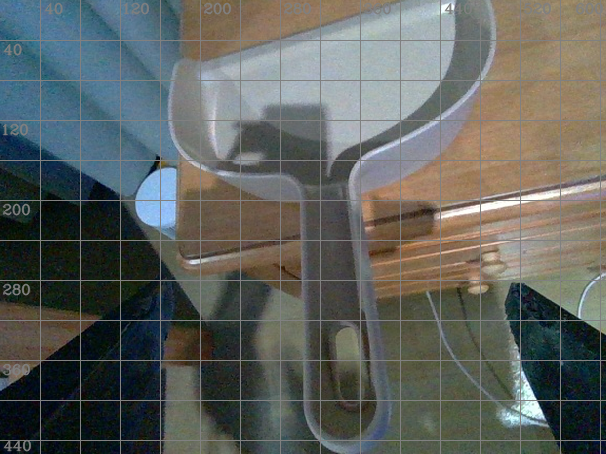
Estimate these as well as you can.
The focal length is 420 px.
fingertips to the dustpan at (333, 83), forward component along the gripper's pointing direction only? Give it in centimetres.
24.4 cm.
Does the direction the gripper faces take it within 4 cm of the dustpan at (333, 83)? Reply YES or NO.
YES.
